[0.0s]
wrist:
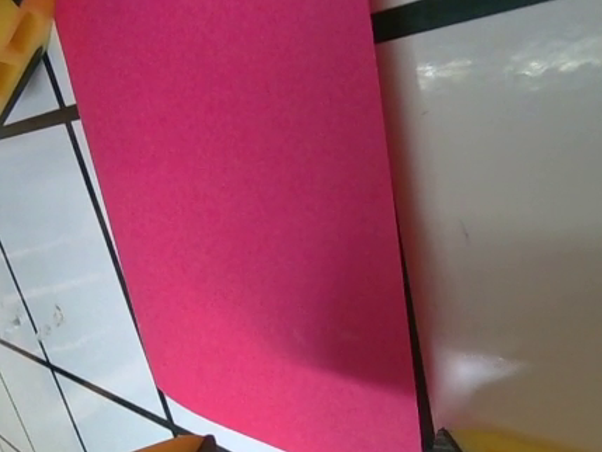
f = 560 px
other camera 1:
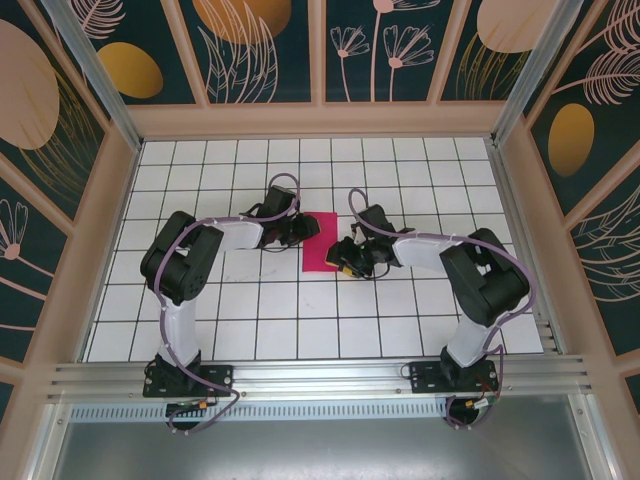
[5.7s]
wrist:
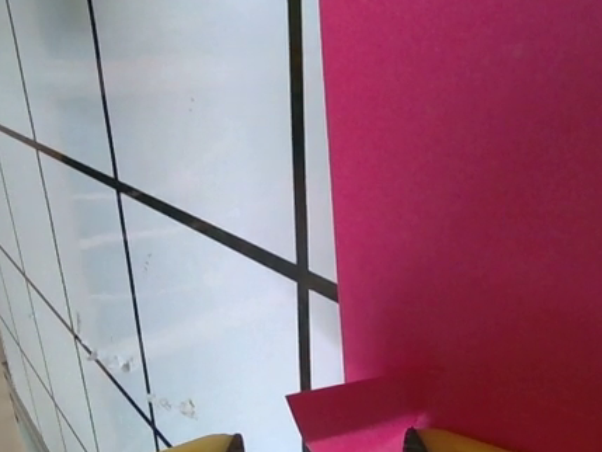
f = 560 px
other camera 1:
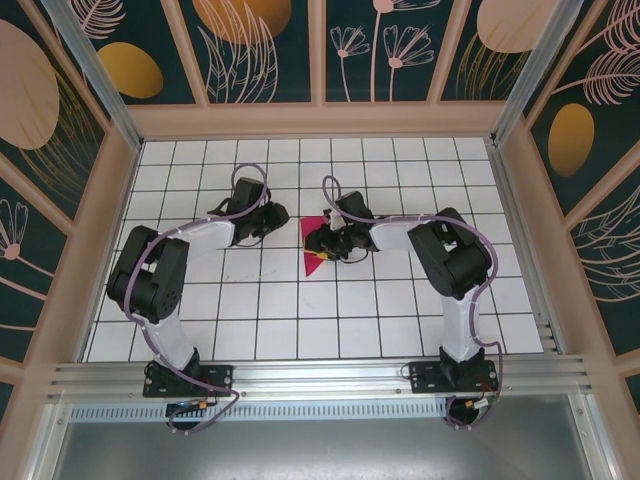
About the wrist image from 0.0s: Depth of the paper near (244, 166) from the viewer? 10.7 centimeters
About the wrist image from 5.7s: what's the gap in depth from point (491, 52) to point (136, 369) 15.1 centimeters
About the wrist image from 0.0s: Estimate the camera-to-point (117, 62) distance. 12.5 centimeters
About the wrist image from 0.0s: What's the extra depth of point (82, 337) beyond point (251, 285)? 8.5 centimeters
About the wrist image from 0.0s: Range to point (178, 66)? 11.1 centimeters
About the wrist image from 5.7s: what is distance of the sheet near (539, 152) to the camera 6.7 centimeters
